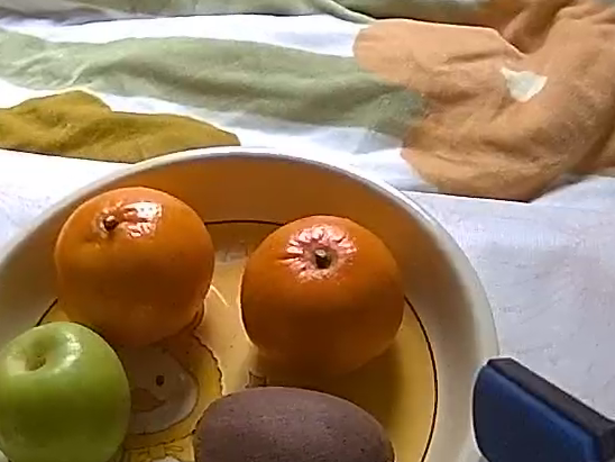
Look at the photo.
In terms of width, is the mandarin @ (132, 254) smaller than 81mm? yep
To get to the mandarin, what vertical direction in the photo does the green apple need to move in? up
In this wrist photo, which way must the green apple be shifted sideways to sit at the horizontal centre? right
